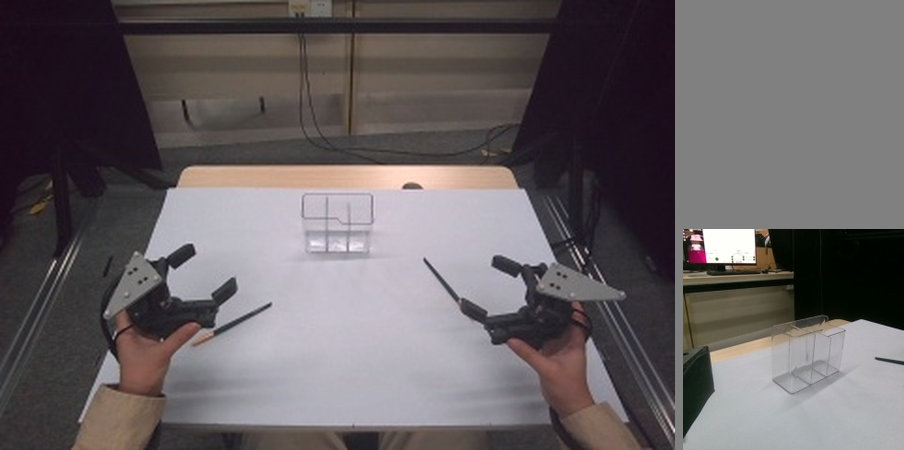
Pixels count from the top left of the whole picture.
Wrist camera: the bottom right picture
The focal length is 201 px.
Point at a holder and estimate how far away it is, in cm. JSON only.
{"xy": [807, 353], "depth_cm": 31.7}
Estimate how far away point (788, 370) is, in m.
0.32
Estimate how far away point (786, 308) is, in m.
1.94
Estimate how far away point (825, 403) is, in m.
0.31
